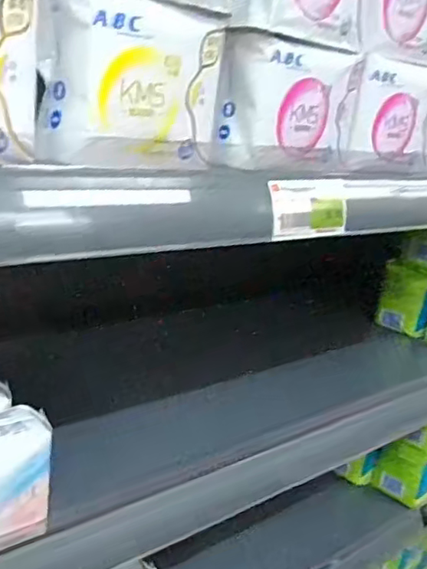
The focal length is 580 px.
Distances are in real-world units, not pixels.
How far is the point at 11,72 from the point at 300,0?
192mm

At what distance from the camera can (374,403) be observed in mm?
868

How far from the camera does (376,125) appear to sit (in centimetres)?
48.5

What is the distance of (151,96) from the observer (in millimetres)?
328

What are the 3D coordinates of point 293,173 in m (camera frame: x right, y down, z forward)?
(0.053, -0.073, 0.426)

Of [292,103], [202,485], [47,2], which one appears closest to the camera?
[47,2]

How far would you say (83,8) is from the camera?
29.9 centimetres

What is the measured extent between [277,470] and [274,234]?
57.5 centimetres

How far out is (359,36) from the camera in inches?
17.02

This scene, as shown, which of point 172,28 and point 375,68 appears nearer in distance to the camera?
point 172,28

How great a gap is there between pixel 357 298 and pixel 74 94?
0.684 meters

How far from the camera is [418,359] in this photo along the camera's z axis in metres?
0.856

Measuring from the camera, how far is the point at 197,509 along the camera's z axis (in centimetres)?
87.4

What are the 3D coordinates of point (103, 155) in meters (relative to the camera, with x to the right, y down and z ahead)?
(-0.062, -0.068, 0.323)

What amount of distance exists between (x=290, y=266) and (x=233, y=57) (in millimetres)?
583

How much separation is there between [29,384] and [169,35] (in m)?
0.702

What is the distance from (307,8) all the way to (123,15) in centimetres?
13.5

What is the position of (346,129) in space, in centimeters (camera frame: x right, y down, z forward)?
(9.5, -10.9, 45.6)

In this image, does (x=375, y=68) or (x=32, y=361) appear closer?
(x=375, y=68)

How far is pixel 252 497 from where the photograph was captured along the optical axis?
0.869m

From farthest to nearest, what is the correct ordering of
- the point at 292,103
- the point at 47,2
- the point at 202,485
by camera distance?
1. the point at 202,485
2. the point at 292,103
3. the point at 47,2

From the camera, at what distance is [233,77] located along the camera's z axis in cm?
39.6
